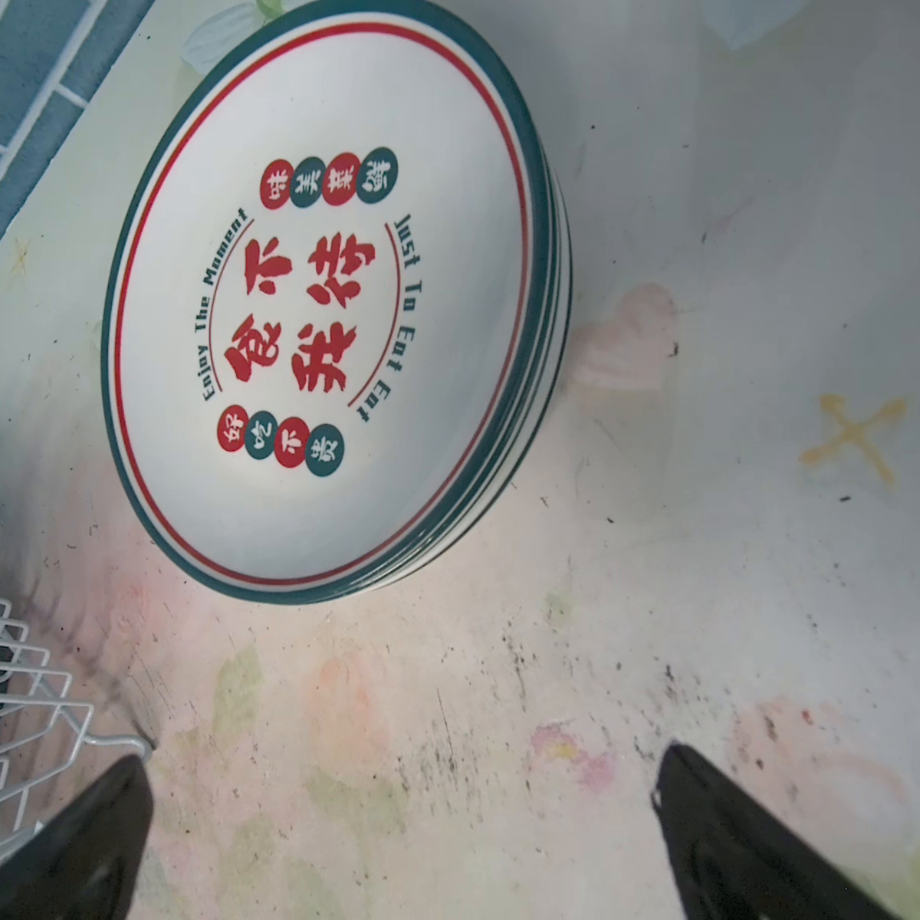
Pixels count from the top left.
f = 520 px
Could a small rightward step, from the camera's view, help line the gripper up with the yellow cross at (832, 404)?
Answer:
yes
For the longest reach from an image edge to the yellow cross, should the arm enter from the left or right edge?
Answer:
left
